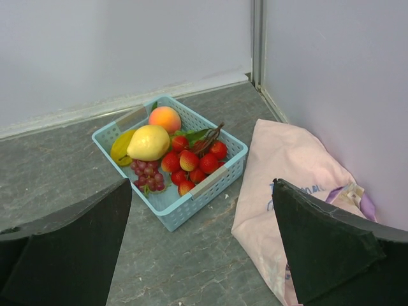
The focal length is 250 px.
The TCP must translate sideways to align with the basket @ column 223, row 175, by 40 millimetres right.
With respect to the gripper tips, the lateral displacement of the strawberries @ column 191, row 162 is 21 millimetres left.
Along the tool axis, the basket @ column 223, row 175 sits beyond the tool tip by 181 millimetres.
